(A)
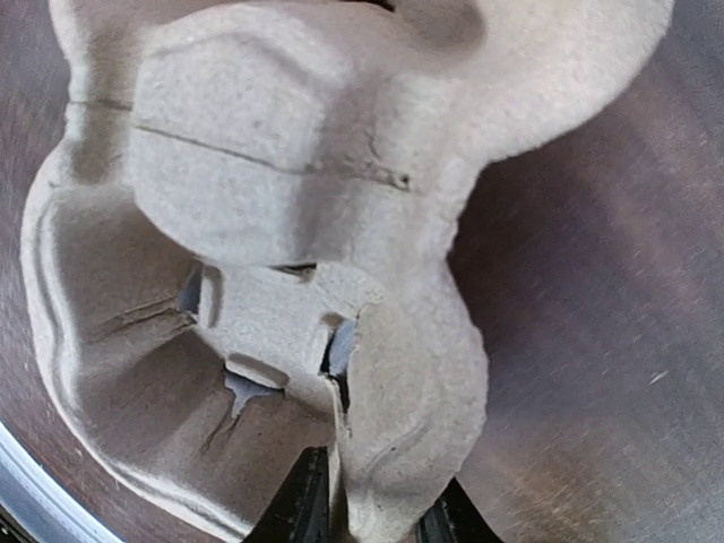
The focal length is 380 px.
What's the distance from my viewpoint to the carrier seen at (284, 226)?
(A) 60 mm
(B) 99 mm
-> A
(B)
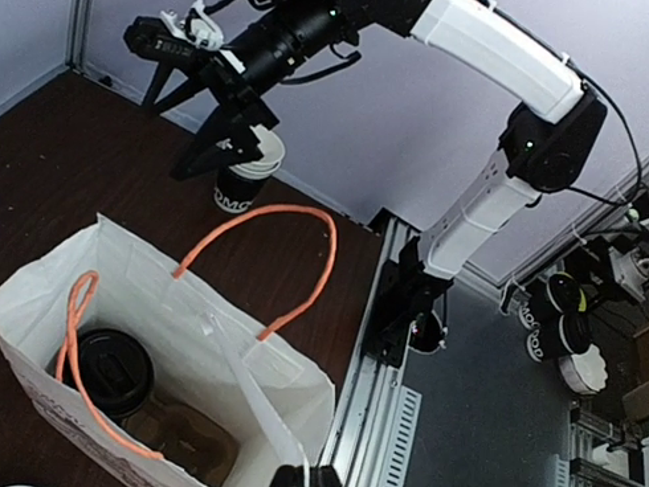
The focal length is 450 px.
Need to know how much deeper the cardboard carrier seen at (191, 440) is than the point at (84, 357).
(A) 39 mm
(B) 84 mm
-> B
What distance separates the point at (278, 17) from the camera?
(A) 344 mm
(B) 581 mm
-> A
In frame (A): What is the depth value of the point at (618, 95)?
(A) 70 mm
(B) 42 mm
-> A
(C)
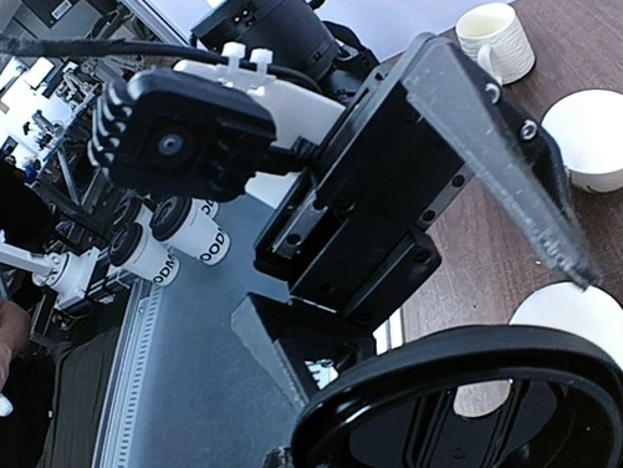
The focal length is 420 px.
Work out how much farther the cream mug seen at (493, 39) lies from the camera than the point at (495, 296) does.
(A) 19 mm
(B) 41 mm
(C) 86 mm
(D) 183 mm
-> C
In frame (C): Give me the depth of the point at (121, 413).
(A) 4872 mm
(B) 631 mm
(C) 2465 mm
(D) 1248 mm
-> B
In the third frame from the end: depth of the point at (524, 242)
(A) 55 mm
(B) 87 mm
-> B
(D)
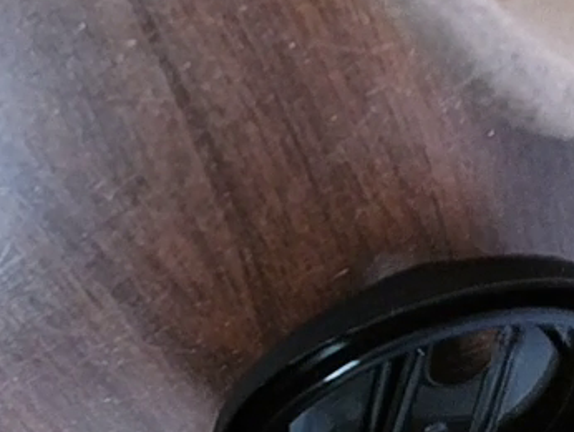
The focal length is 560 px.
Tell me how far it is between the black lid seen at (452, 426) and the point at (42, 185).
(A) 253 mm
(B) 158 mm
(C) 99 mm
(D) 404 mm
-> C
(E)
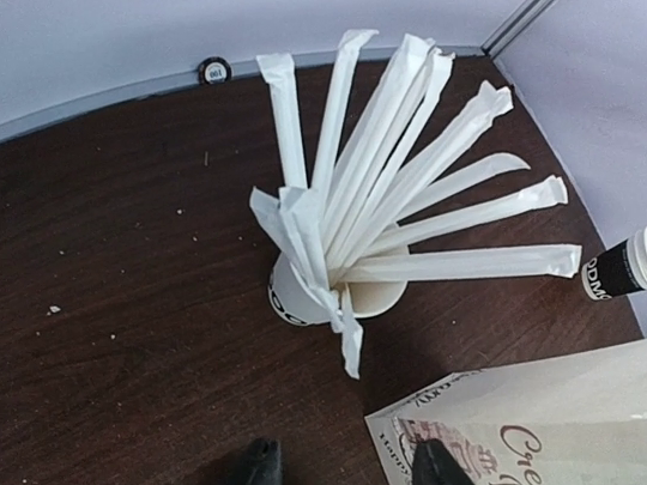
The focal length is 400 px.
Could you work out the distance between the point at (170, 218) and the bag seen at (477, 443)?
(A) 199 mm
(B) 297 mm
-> B
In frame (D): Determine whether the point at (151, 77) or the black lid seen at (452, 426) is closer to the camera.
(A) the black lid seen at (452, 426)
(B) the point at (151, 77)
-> B
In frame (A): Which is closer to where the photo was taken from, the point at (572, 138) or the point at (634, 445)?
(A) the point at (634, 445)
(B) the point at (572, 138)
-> B
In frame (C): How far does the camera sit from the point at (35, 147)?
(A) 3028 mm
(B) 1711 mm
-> A
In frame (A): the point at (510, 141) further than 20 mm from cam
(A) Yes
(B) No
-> A
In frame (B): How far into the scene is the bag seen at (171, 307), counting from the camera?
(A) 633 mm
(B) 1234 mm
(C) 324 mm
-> C
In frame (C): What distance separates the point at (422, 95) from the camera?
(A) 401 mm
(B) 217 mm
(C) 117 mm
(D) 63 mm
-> C
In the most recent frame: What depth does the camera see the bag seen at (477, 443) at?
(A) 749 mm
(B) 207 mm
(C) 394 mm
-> B
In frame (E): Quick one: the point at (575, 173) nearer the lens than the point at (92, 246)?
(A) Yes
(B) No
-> B
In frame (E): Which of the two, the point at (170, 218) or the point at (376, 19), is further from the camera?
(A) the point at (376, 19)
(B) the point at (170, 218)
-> A
